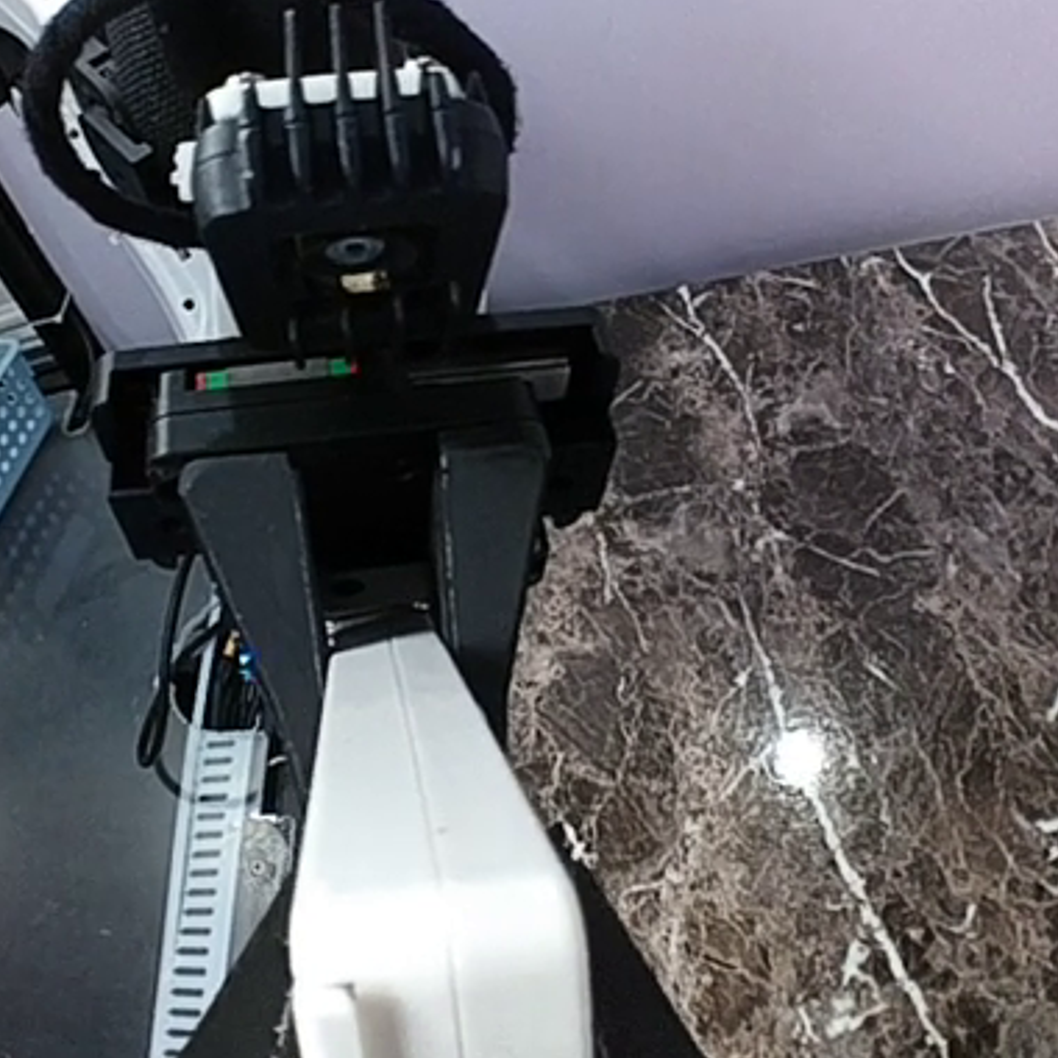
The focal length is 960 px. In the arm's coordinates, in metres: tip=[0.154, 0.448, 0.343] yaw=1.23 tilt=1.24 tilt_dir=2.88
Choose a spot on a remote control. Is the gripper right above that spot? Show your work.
Remote control: pixel (421, 867)
Spot straight below the gripper: (439, 904)
Gap right in the image ≈ 0.008 m
Gap up in the image ≈ -0.007 m (as if seen from straight overhead; perspective puts the point's pixel above the landing spot)
Image right, in the arm's axes = (cos(yaw), sin(yaw)) = (cos(1.23), sin(1.23)) = (0.334, 0.942)
Image up, in the arm's axes = (-sin(yaw), cos(yaw)) = (-0.942, 0.334)
Move = gap right · image right + gap up · image up = 0.008 · (0.334, 0.942) + (-0.007) · (-0.942, 0.334) = (0.009, 0.005) m
New position = tip + move = (0.154, 0.448) + (0.009, 0.005) = (0.163, 0.453) m
Distance to move = √(0.009² + 0.005²) = 0.010 m
Lined up (within 0.02 m)? 0.010 < 0.02, so yes
